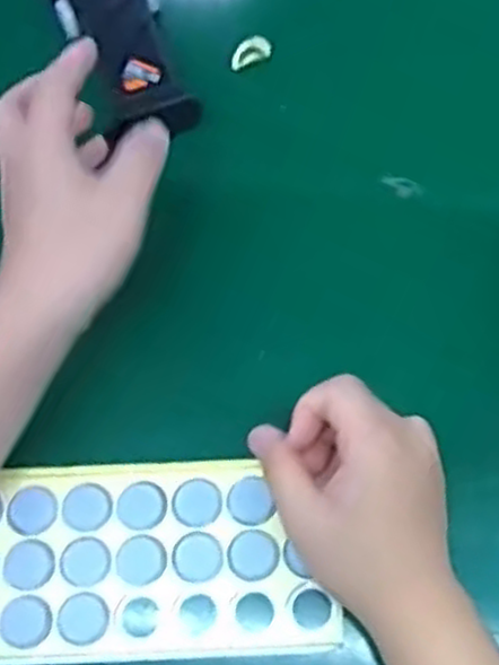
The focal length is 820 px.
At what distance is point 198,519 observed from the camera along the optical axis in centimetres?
46.2

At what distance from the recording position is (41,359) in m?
0.445

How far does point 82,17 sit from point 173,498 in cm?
33.0

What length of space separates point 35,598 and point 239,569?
11.4cm

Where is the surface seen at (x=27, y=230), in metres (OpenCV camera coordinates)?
(-0.114, -0.051, 0.440)

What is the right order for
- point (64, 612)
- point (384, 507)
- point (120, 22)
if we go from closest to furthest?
point (384, 507)
point (64, 612)
point (120, 22)

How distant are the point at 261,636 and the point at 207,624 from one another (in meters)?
0.031

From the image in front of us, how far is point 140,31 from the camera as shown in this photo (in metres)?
0.580

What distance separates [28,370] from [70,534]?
9.8cm

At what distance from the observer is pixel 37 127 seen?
1.472ft

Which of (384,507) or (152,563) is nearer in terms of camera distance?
(384,507)

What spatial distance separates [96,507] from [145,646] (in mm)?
83

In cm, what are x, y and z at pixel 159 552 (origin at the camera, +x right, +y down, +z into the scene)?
(-5.1, 12.4, 45.7)

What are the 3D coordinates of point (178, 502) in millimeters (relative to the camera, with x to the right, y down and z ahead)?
(-40, 98, 466)

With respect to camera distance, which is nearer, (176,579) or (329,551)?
(329,551)

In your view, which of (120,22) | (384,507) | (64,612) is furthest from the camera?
(120,22)

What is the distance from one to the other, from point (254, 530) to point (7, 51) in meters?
0.464

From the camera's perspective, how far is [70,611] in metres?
0.448

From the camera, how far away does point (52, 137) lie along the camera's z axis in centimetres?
45.1

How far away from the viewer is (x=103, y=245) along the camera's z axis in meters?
0.445

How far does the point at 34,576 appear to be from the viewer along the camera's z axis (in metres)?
0.460

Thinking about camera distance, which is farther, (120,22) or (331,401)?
(120,22)

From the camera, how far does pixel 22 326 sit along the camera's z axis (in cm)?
42.8
